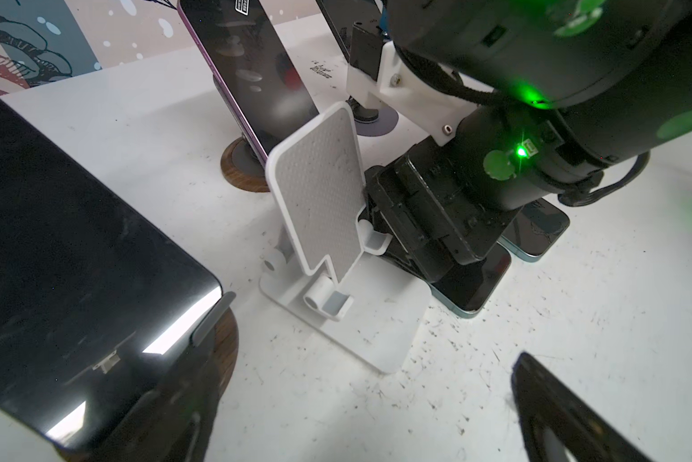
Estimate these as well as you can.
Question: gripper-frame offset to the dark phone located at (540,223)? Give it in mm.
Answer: 158 to the right, 53 down and 163 forward

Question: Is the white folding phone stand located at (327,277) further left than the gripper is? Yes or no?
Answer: Yes

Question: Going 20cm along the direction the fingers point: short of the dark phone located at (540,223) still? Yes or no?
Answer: No

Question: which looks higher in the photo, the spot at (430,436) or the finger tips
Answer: The finger tips

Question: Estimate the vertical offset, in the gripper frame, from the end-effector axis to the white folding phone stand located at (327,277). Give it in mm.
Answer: 31 down

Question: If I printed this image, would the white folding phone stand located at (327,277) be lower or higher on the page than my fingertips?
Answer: Higher

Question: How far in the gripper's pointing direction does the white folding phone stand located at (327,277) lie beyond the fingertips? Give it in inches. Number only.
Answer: 2.9

